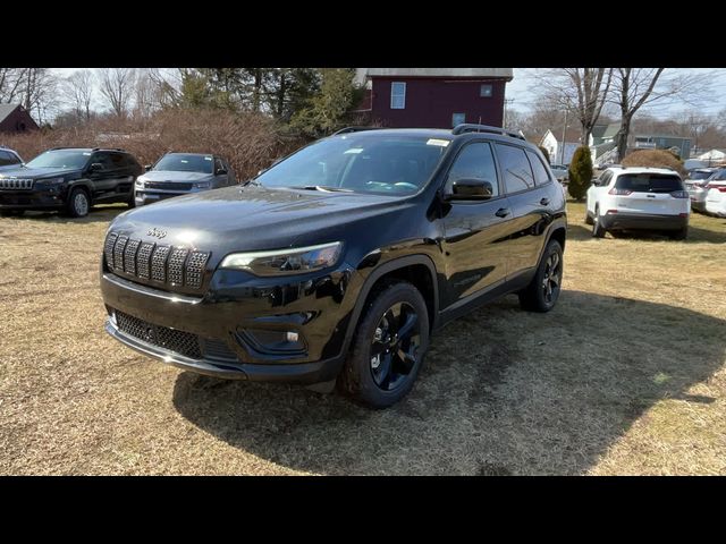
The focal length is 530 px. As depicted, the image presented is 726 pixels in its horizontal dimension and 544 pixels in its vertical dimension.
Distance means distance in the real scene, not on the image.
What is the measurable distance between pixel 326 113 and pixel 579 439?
2788 centimetres

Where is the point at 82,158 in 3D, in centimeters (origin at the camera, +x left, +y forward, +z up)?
(666, 1257, 270)

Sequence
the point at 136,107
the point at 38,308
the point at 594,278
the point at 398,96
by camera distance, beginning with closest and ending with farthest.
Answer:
the point at 38,308, the point at 594,278, the point at 136,107, the point at 398,96

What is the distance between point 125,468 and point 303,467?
89 centimetres

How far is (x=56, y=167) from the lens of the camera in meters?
12.1

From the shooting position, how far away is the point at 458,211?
3.80m

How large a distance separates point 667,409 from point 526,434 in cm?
112

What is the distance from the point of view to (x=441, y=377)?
390 cm

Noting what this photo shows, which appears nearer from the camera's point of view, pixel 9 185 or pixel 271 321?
pixel 271 321

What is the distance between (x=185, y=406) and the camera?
10.8 ft

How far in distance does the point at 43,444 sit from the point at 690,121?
87.0 metres

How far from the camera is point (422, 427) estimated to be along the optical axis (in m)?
3.18

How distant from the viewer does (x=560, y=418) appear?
11.0 ft

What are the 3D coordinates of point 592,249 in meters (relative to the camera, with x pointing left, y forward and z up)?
(-4.54, 10.46, 0.44)

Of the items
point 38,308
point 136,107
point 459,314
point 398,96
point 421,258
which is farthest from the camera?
point 398,96

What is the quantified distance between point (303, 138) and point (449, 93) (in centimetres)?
1126

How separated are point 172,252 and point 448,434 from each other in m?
1.87

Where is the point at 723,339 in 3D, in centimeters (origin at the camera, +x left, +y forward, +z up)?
(-341, 502, -64)

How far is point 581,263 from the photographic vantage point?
8906 mm

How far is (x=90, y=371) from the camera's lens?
3.73 metres

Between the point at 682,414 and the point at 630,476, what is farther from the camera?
the point at 682,414

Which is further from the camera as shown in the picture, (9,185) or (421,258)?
(9,185)

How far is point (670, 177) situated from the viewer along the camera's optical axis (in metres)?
11.4
